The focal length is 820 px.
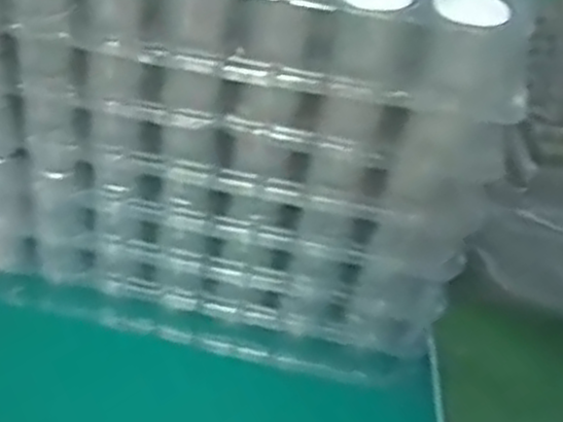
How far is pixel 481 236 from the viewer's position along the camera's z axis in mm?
1480

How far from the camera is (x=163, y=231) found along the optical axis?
1.572ft

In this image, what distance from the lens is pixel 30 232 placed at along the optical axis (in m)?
0.498

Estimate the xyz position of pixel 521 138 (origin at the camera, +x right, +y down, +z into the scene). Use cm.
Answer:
(35.6, -11.3, 129.9)

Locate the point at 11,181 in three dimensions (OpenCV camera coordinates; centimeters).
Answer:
(-16.1, -1.7, 47.1)

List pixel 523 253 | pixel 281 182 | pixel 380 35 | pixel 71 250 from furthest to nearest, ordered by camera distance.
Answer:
pixel 523 253 > pixel 71 250 > pixel 281 182 > pixel 380 35

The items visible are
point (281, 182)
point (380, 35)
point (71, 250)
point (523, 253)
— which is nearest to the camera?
point (380, 35)

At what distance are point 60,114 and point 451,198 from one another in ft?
0.681

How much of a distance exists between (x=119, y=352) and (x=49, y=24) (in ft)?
0.800

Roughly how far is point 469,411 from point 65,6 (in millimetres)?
1334

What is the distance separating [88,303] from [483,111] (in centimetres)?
29.1

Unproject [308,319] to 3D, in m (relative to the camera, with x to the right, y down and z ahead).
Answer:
(0.014, 0.064, 0.508)

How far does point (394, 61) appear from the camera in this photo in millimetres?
365

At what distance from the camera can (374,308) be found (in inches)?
19.17

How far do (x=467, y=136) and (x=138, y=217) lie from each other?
18.8 cm

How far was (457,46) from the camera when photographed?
353mm

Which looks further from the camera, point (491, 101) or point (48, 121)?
point (48, 121)

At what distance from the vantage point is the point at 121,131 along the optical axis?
429 mm

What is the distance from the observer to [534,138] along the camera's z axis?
130.6 centimetres

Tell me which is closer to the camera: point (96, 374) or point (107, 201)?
point (107, 201)

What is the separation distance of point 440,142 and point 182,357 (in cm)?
23.6

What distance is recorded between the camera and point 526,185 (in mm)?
1343

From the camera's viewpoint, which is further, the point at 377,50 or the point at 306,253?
the point at 306,253
